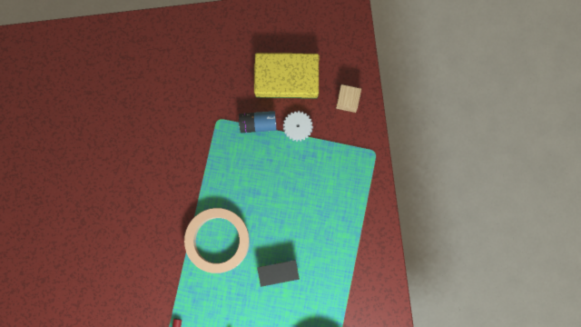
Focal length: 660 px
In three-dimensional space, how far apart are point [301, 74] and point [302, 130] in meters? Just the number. 0.09
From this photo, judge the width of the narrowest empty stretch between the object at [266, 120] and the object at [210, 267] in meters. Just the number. 0.13
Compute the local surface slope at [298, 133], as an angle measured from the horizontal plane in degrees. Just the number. 1
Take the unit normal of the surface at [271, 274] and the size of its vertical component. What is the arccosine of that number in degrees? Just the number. 0
